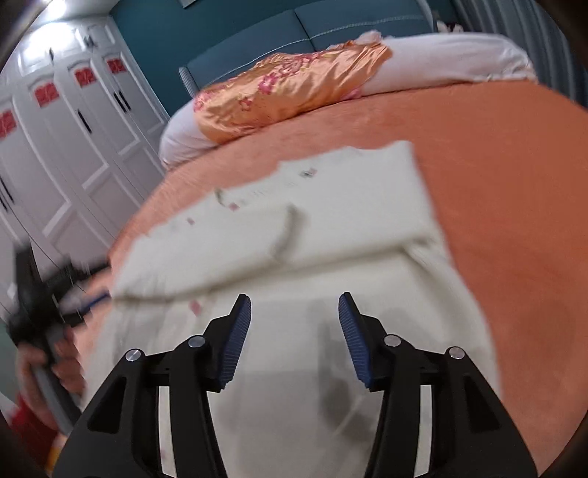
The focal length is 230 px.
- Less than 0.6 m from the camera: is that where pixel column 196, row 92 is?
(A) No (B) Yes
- (A) No
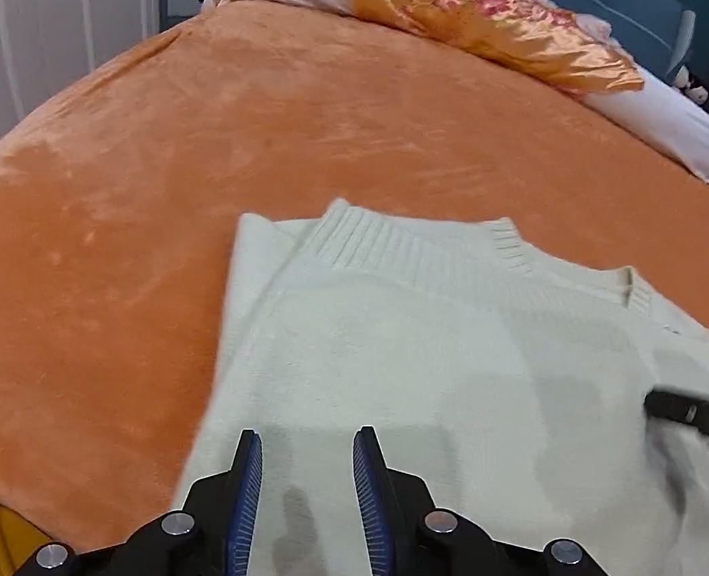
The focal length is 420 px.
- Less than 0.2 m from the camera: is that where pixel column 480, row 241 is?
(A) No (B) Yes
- (A) No
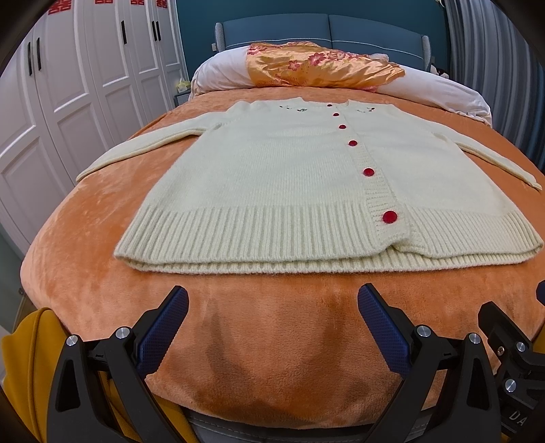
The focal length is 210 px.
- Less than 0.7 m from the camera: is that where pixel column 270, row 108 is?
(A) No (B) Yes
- (B) Yes
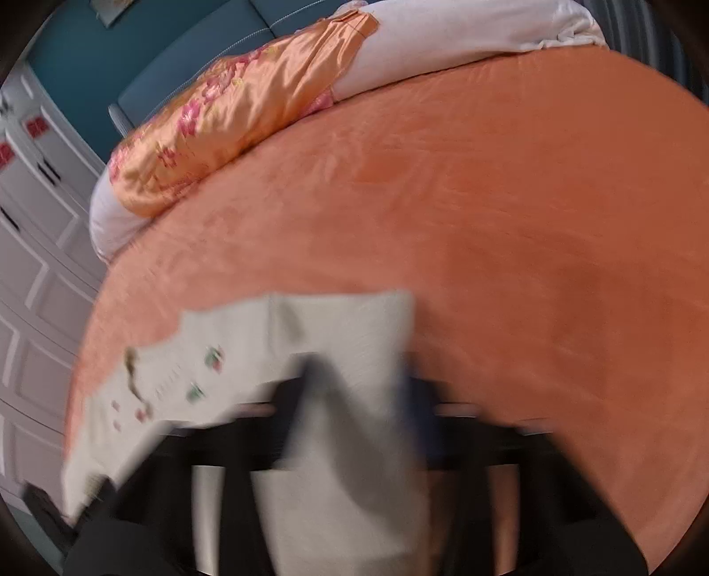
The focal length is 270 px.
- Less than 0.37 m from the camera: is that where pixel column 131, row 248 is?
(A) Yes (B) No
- (B) No
